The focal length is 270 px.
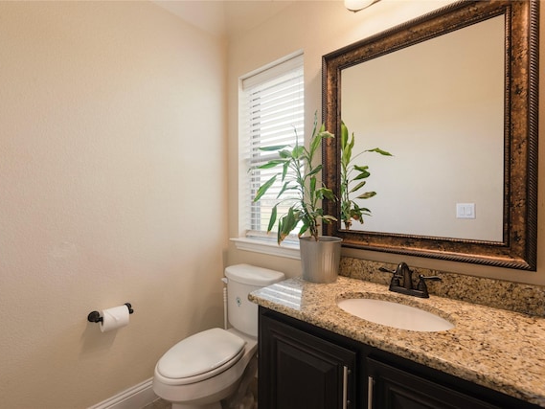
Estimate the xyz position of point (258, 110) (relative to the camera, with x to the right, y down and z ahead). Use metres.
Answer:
(-0.11, -0.72, 2.06)

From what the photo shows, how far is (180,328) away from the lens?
1.85 m

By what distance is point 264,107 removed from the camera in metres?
2.01

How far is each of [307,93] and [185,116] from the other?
0.85 m

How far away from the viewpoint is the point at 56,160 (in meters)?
1.32

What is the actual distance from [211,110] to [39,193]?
3.93ft

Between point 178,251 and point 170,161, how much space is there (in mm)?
615

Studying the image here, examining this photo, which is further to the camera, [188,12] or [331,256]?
[188,12]

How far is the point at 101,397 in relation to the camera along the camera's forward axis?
1475mm

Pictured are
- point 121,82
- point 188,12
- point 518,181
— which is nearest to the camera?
point 518,181

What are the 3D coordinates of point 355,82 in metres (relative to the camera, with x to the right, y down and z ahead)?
(0.44, -0.65, 1.47)

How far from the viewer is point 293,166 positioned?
65.4 inches

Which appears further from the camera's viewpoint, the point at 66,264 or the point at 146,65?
the point at 146,65

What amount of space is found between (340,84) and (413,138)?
504mm

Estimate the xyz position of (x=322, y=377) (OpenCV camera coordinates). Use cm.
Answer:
(18, 63, 99)

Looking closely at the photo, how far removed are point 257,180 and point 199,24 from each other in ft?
3.91

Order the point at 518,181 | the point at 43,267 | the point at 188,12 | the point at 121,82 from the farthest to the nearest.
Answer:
the point at 188,12 → the point at 121,82 → the point at 43,267 → the point at 518,181

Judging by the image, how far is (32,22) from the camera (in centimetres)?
125

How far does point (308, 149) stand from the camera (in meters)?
1.67

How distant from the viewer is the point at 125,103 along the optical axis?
5.13 ft

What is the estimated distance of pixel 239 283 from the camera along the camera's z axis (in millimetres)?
1697

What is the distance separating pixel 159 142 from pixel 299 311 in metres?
1.35
